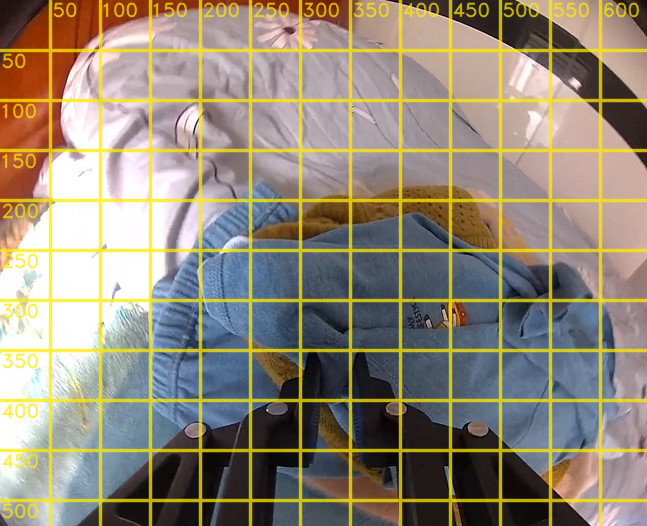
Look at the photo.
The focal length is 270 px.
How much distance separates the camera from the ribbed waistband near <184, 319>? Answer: 13.9 centimeters
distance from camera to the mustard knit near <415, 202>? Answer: 22.4 centimeters
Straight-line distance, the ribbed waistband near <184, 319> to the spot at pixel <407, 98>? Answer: 71.0 centimeters
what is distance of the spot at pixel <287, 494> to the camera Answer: 14.4 centimeters
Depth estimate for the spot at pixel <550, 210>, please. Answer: 63.6 centimeters
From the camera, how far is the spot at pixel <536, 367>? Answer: 14.4 centimeters
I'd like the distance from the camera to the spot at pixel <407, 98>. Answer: 58.1 centimeters
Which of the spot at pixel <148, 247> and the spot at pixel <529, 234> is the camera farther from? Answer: the spot at pixel <529, 234>
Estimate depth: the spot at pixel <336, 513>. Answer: 13.9 centimeters
